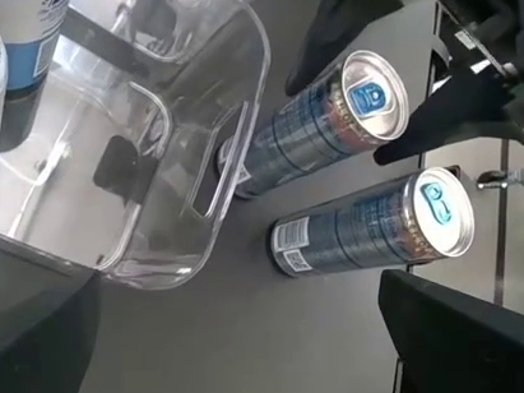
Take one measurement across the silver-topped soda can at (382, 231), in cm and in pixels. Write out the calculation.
True size: about 13.9 cm
Endpoints: (276, 266), (469, 204)
Apparent size = sqrt((469 - 276)^2 + (266 - 204)^2) = 203 px
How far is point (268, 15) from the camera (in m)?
0.385
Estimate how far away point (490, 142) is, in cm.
225.1
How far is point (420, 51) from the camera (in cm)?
50.4
